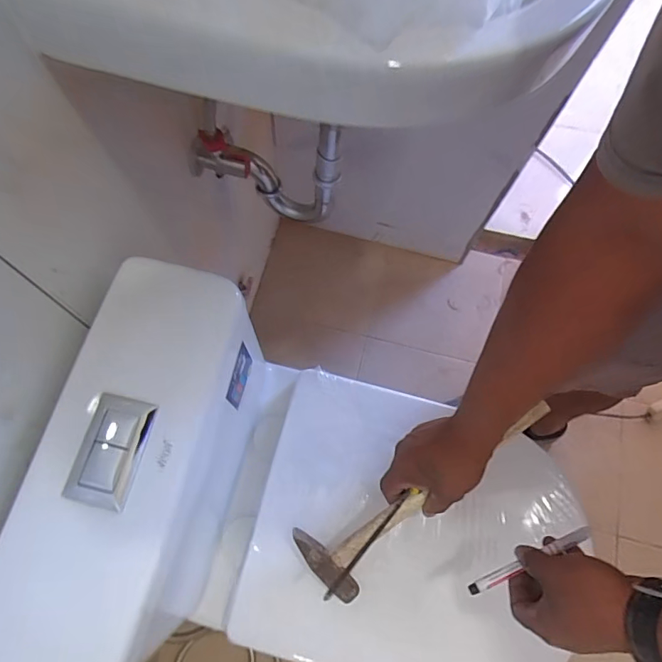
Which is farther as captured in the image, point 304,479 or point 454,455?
point 304,479

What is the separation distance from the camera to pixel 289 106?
28.7 cm

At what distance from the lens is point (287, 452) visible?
23.11 inches

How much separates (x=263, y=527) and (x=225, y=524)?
0.062 m

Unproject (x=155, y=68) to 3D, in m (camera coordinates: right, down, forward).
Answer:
(-0.108, -0.161, 0.279)

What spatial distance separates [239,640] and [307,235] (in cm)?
87.3

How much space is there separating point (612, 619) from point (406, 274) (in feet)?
2.930

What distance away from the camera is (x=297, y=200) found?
2.500ft

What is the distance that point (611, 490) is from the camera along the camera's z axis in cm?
96.4

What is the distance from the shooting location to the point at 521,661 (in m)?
0.515

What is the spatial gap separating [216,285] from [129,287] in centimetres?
7.5

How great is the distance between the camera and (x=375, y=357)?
3.515 feet

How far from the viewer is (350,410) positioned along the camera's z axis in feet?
1.986

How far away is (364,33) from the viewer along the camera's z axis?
10.40 inches

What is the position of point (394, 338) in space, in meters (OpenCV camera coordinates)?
(0.150, 0.018, 1.089)

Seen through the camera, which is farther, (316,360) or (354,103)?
(316,360)

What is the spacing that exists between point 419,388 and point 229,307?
0.702m

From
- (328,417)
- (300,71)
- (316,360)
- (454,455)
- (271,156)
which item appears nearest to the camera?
(300,71)

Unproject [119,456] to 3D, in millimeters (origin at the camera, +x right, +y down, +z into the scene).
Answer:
(-165, 98, 346)

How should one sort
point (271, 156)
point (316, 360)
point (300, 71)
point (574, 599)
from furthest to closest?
point (316, 360) → point (271, 156) → point (574, 599) → point (300, 71)

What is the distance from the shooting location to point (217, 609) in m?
0.547

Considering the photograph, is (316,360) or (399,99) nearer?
(399,99)

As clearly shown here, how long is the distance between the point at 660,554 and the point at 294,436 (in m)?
0.838
